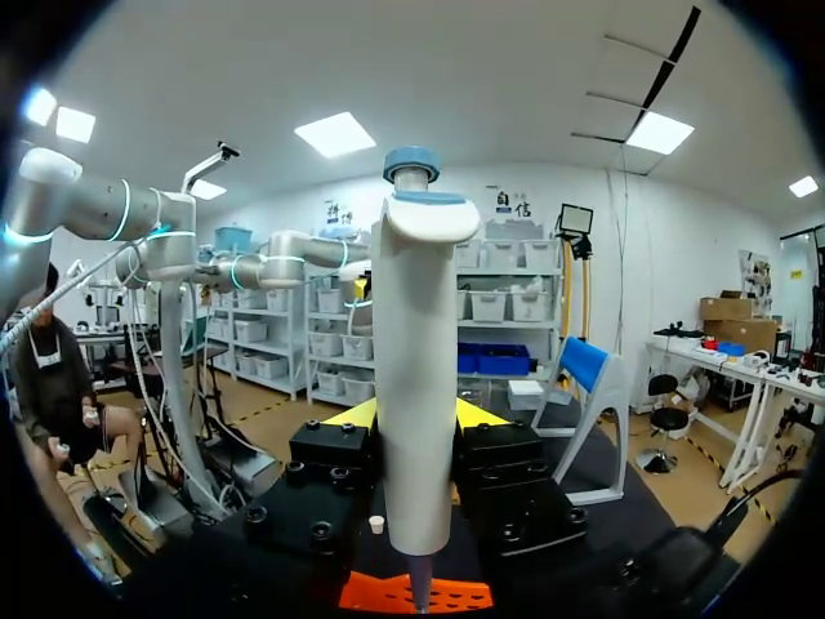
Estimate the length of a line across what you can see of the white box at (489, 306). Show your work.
True size ≈ 25.1 cm
Opposite edges: (472, 306), (504, 306)
Size in pixels = 504 - 472 = 32 px
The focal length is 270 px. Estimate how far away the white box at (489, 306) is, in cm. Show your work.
Distance from the camera = focal length × true size / size in pixels = 270 × 25.1 / 32 = 211.8 cm
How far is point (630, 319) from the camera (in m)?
2.210
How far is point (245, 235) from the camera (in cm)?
319.3
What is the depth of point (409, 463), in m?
0.076
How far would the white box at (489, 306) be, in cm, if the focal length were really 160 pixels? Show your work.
Distance from the camera = focal length × true size / size in pixels = 160 × 25.1 / 32 = 125.5 cm
